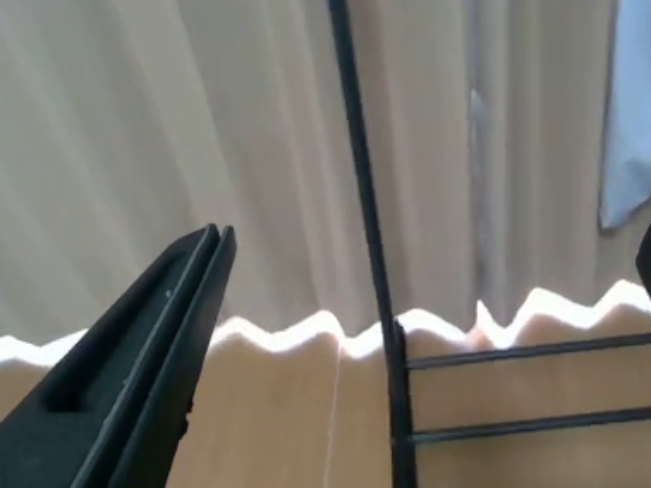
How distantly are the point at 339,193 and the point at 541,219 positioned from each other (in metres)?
0.370

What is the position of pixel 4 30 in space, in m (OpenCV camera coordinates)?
(-0.445, -0.299, 0.861)

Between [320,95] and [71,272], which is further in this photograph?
[71,272]

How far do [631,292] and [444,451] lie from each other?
488 mm

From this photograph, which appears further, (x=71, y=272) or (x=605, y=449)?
(x=71, y=272)

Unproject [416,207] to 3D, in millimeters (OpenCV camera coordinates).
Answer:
(162, -66, 983)

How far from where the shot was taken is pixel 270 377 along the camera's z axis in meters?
1.114

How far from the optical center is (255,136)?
92.2cm

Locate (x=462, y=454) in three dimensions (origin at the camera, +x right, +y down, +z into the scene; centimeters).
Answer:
(22.6, 34.4, 89.4)

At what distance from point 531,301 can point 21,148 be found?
0.943 meters

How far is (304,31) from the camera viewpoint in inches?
30.96

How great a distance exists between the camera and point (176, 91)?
0.889m

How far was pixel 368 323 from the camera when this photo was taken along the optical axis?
112.3cm

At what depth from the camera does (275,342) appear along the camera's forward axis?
117.1cm

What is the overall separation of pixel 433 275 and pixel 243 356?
42.2 centimetres

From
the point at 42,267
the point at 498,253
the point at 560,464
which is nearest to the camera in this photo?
the point at 560,464

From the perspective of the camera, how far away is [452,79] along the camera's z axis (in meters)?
0.807

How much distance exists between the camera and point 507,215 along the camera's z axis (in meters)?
0.937

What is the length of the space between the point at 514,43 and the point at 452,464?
0.653 metres

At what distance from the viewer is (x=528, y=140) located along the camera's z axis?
0.883 meters

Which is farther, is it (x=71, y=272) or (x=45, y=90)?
(x=71, y=272)

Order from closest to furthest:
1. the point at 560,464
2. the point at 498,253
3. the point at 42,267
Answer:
1. the point at 560,464
2. the point at 498,253
3. the point at 42,267
